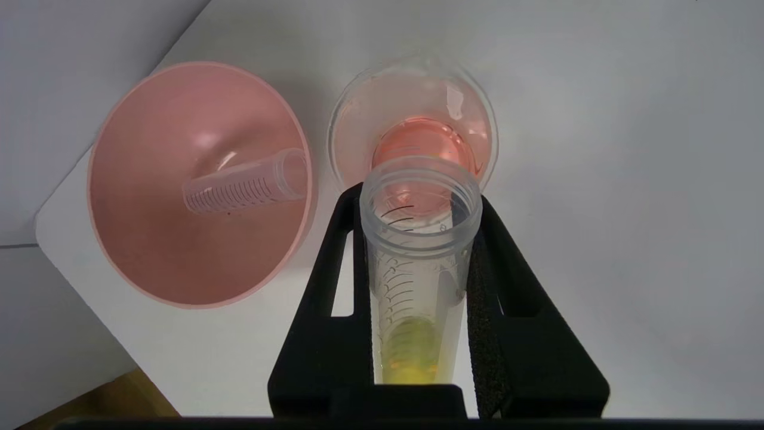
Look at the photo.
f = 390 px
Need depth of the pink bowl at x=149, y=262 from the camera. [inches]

around 10.1 in

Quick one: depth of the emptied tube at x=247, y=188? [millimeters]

around 249 mm

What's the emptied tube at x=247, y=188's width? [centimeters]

around 3.0 cm

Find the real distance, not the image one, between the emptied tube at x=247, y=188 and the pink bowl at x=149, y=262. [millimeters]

around 84 mm

